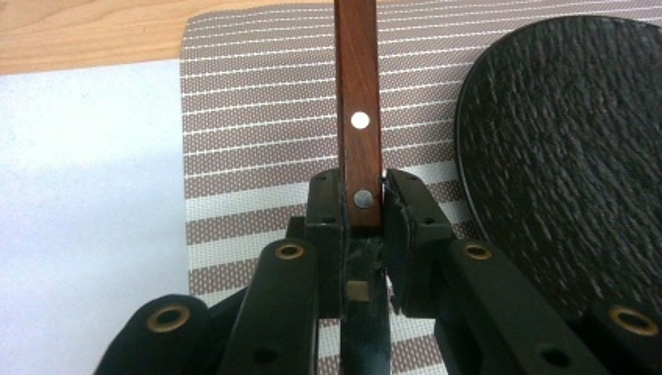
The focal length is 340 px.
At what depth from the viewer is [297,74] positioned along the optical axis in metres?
0.197

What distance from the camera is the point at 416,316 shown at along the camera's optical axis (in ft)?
0.264

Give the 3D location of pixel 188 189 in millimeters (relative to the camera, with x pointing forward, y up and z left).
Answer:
(162, -1, 68)

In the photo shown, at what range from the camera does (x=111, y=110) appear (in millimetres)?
177

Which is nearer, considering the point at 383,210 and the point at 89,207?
the point at 383,210

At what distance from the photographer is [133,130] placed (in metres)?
0.173

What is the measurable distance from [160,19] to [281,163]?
0.512 feet

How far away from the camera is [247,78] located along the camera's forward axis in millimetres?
192

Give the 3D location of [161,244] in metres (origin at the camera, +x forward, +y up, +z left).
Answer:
(0.150, -0.026, 0.075)

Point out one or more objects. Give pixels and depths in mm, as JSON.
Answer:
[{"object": "dark round plate", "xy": [570, 157], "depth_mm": 173}, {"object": "striped placemat", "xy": [250, 117], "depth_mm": 181}, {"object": "wood-handled knife", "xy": [358, 117], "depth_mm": 95}]

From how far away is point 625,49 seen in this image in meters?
0.196

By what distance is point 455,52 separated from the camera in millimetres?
215

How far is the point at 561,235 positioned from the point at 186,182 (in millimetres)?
177

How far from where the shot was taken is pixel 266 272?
66 mm

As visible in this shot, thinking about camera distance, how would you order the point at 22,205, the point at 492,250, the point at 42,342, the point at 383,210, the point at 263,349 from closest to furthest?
the point at 263,349 < the point at 492,250 < the point at 383,210 < the point at 42,342 < the point at 22,205

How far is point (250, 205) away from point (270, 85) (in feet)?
0.241

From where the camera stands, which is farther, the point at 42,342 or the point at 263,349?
the point at 42,342

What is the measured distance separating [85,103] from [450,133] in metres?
0.198
